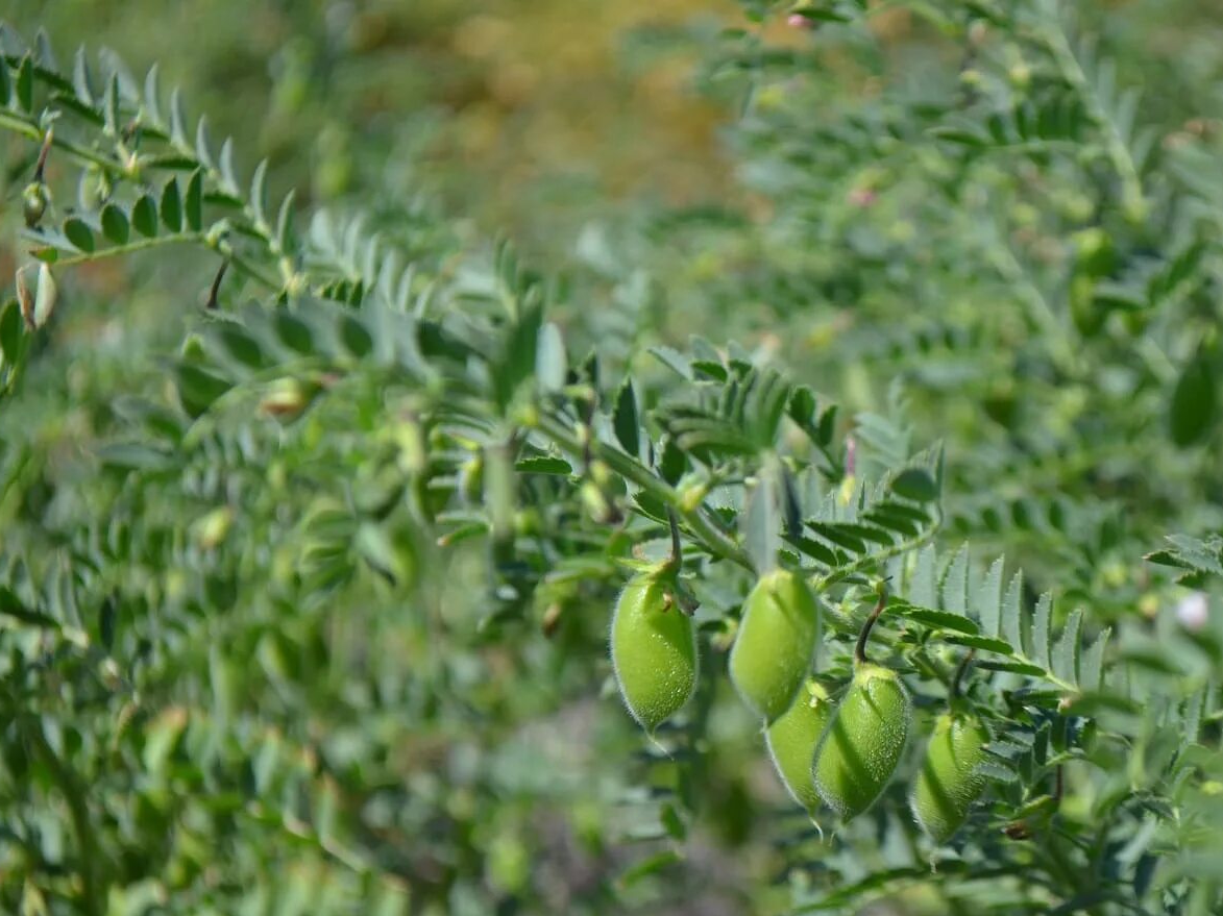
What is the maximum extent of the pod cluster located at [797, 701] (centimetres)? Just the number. 6.1
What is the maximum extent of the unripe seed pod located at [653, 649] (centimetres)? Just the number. 2.4
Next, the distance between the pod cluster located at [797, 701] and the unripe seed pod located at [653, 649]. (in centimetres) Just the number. 2.5
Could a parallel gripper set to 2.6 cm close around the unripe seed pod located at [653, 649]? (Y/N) Y
